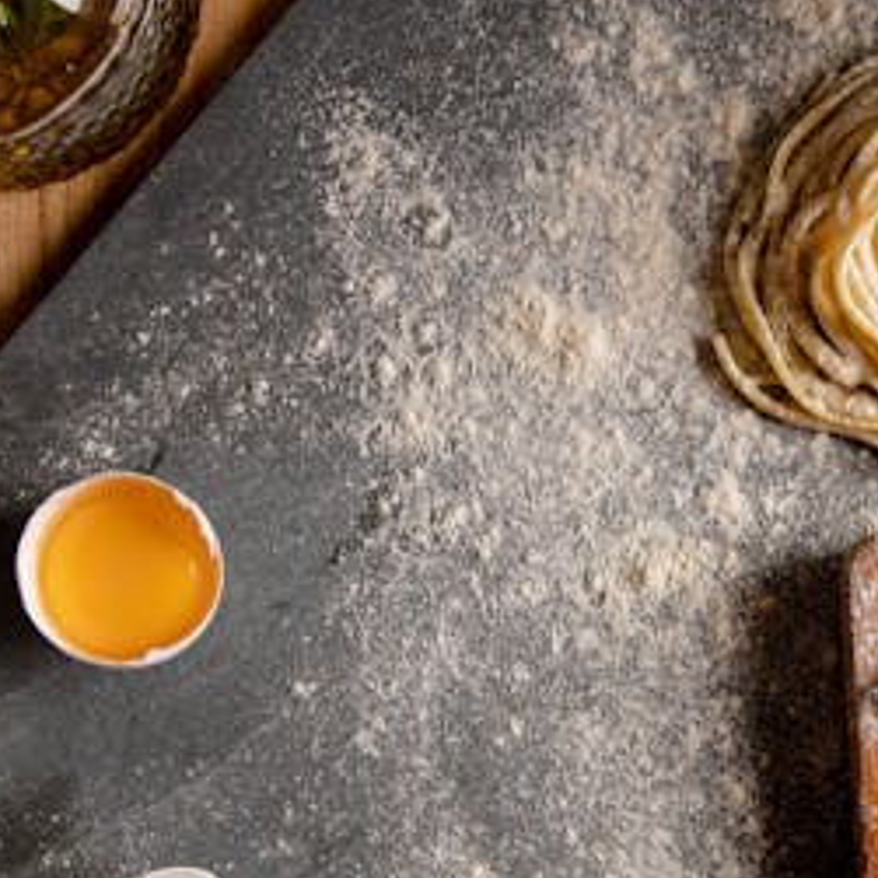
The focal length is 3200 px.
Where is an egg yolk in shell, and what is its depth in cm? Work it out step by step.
Position in the image: (127, 568)
Edge pixels: (89, 652), (162, 484)
Size in the image = √((162 - 89)² + (652 - 484)²) = 183 px
True size ≈ 4.0 cm
Distance from the camera = focal length · true size / size in the image = 3200 · 4.0 / 183 = 69.9 cm
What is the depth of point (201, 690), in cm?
71.6
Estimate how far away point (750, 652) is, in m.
0.725
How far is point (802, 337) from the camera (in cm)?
72.5
